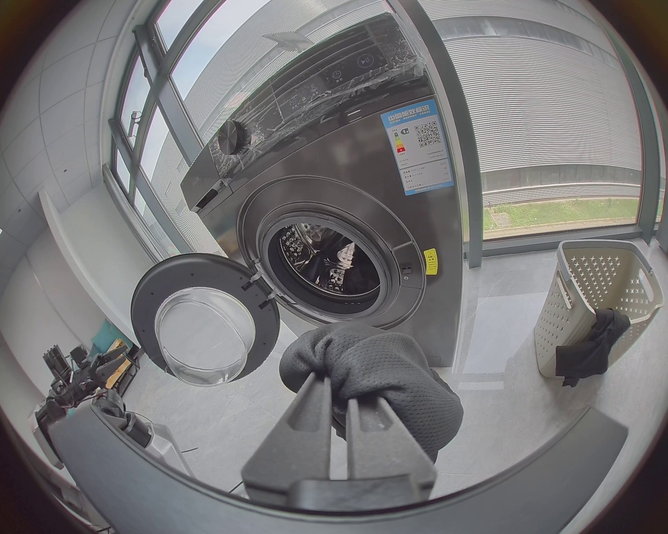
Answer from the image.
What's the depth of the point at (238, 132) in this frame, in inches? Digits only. 9.2
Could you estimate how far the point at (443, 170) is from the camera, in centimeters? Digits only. 19.3
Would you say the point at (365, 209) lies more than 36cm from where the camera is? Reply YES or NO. NO.
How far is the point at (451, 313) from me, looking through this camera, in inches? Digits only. 13.7
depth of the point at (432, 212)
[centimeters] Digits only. 23.4
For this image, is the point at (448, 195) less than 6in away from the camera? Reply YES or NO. NO.
